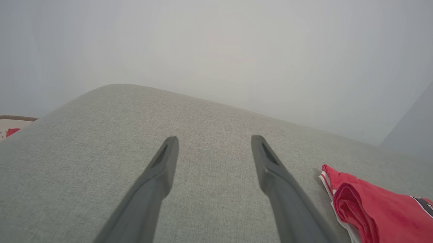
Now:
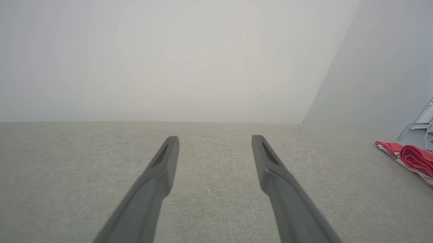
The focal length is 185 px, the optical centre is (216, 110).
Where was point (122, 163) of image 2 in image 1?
[234, 117]
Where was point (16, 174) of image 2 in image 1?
[176, 108]
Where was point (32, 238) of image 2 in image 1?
[194, 137]
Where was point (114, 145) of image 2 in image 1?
[226, 106]
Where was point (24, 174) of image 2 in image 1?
[180, 109]
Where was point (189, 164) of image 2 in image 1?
[276, 128]
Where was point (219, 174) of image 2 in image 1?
[298, 139]
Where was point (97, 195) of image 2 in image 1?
[223, 128]
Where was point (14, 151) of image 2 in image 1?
[169, 96]
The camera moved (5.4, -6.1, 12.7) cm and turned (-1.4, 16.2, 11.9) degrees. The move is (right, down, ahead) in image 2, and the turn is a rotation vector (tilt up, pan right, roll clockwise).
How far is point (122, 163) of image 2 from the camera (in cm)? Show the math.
In image 1: (234, 117)
Lens distortion: small
Corrected for the turn = (234, 117) rotated by (1.4, -16.2, -11.9) degrees = (182, 114)
Shift in x = 182 - 122 = 60 px
Pixels from centre = 182 - 216 = -34 px
Depth = (focal length × move right - pixels from centre × move ahead) / shift = (185 × 5.4 - (-34) × 12.7) / 60 = (999 - (-431.8)) / 60 = 1430.8 / 60 = 23.8 cm
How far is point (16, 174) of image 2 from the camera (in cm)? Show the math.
In image 1: (176, 108)
Lens distortion: too large to triangulate
Estimated depth ≈ 20.2 cm
